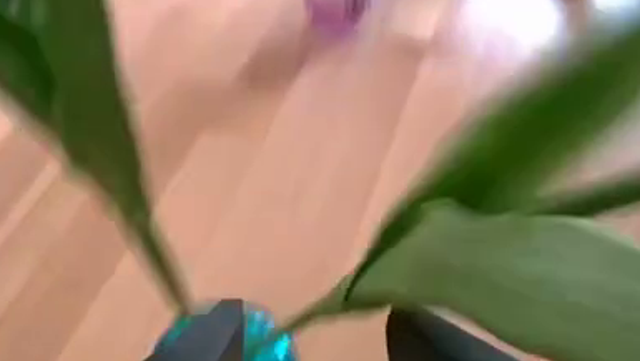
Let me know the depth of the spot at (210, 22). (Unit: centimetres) about 51.6 cm
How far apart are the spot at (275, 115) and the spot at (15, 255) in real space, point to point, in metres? about 0.228 m
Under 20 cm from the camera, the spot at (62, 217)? nope
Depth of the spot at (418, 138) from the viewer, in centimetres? about 45.7 cm
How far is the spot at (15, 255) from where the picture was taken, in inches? about 13.6 in
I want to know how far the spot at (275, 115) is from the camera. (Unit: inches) about 17.9 in
